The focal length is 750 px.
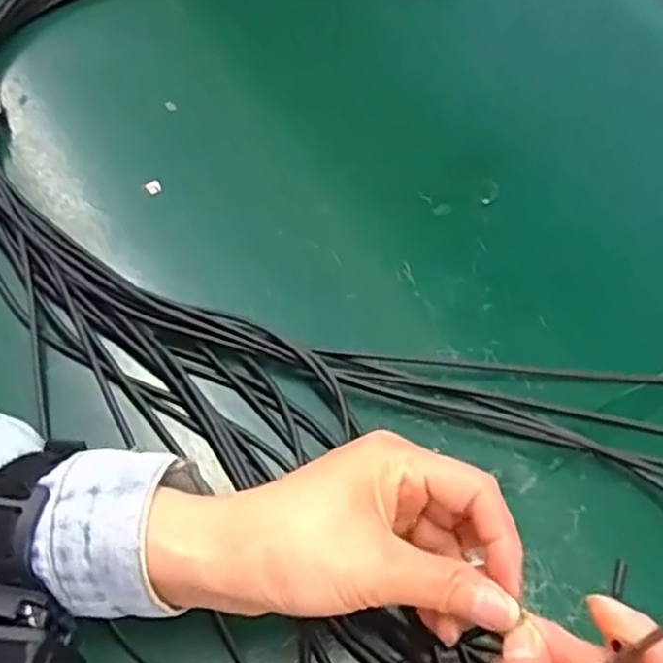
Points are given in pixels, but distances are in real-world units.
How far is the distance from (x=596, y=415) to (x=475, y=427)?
0.223 ft

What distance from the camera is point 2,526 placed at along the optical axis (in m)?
0.29

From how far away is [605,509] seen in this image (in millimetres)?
380

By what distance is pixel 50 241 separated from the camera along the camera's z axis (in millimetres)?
434

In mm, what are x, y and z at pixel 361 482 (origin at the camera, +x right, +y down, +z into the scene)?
(11, 56, 278)

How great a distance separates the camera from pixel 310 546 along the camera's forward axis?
0.869ft

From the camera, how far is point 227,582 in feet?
0.89

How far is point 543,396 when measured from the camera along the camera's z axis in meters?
0.41

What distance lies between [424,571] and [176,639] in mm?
134

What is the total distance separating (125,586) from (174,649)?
0.08 metres

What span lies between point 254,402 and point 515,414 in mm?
141

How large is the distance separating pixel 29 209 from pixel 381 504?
0.30 meters

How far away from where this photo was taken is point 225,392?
411 mm

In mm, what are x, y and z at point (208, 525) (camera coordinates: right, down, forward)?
(-45, 70, 276)

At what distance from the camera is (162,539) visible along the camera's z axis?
0.27m

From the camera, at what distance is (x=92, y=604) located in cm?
29.3

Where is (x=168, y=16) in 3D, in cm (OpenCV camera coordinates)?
(-13.5, -26.1, 61.3)
